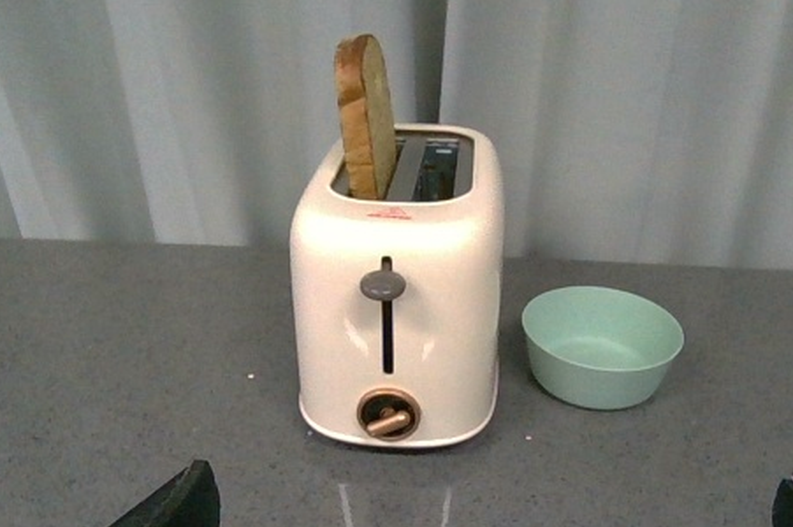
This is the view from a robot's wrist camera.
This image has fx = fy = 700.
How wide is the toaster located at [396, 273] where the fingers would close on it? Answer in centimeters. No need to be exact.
Around 12 centimeters
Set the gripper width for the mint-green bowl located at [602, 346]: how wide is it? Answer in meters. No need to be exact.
Around 0.11 meters
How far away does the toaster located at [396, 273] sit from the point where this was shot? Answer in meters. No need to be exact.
Around 0.38 meters
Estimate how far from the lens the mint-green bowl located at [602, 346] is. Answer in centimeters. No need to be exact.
Around 58 centimeters
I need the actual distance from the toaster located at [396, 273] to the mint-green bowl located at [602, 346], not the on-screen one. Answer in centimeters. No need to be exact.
Around 26 centimeters
